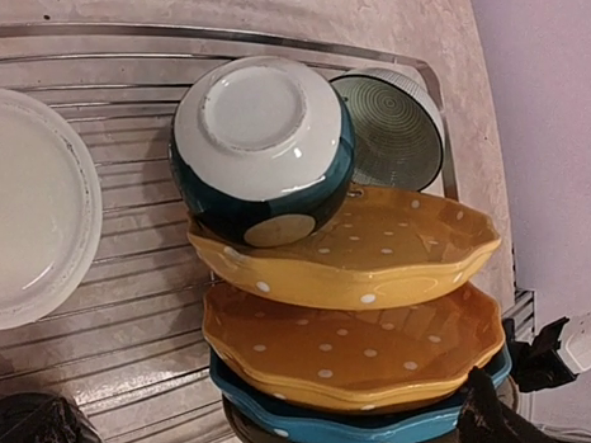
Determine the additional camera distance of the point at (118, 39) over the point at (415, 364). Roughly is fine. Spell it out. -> Seventy-four millimetres.
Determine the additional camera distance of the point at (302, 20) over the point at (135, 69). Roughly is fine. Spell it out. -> One hundred nine millimetres.
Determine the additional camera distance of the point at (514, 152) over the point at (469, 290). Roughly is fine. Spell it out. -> Four hundred thirty-nine millimetres.
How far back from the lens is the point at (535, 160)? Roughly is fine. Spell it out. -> Seven hundred thirteen millimetres.
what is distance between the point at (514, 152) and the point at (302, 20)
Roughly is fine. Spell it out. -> Five hundred sixteen millimetres.
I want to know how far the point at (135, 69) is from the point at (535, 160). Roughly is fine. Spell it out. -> Six hundred eighty-two millimetres.
